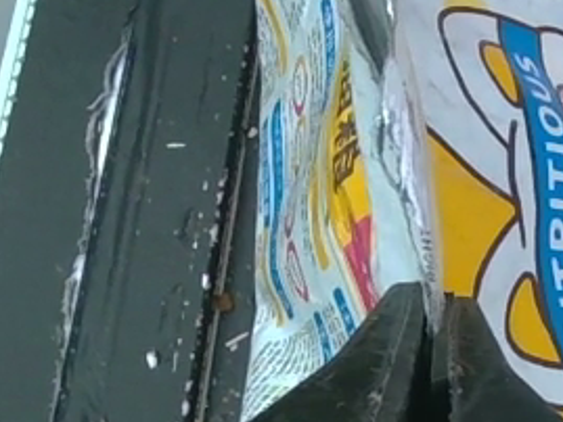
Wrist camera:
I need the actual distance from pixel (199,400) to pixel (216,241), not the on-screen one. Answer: 7.6 centimeters
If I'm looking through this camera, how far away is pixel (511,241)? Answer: 17.7 centimeters
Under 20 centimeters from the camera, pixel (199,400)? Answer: nope
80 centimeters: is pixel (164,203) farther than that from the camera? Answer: nope
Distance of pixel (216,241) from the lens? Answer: 45.0 centimeters
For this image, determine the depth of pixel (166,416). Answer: 43.1 centimeters
